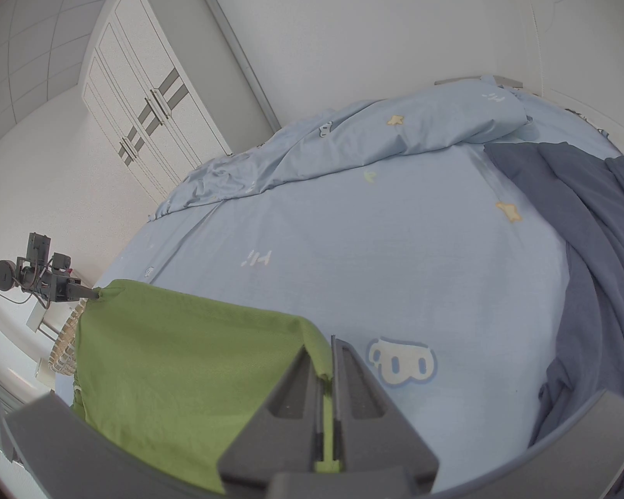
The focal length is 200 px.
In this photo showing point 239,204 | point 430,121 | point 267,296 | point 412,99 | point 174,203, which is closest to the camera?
point 267,296

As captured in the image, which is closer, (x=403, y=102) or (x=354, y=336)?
(x=354, y=336)

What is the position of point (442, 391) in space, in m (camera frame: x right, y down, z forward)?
(0.086, 0.097, 0.102)

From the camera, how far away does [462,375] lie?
0.10 m

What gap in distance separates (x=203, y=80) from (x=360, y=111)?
109.3 cm

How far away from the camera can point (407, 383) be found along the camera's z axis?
11.7 cm

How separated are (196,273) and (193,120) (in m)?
1.19

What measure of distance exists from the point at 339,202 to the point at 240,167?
0.39 m

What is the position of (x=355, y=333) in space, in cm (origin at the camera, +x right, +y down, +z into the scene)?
(3.6, 7.1, 16.1)

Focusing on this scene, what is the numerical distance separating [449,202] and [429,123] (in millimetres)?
199

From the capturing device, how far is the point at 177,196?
78.3 centimetres

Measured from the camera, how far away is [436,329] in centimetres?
13.2

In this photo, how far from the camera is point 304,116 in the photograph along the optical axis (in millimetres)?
1273

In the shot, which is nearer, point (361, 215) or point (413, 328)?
point (413, 328)

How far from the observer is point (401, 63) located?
0.81 metres

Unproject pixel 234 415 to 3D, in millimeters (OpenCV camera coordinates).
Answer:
(-67, 141, 136)

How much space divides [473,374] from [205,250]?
0.45 m

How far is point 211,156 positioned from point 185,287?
1.20 metres

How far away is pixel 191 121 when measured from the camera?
100.9cm

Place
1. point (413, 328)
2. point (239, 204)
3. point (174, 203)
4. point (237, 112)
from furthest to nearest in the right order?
1. point (237, 112)
2. point (174, 203)
3. point (239, 204)
4. point (413, 328)

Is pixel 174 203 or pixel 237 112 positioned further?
pixel 237 112

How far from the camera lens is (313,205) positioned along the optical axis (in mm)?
332

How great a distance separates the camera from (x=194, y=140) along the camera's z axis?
1.13 metres
